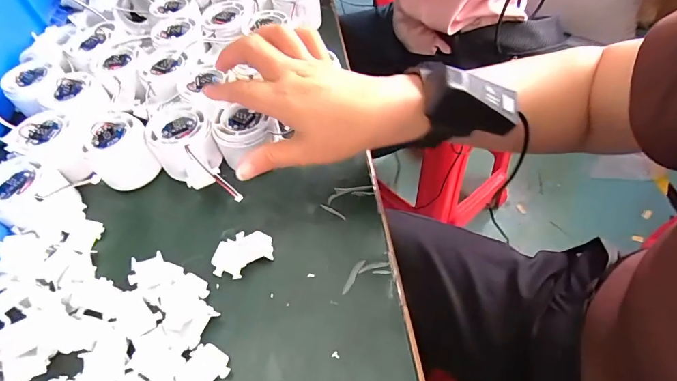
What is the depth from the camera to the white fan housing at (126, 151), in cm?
35.8
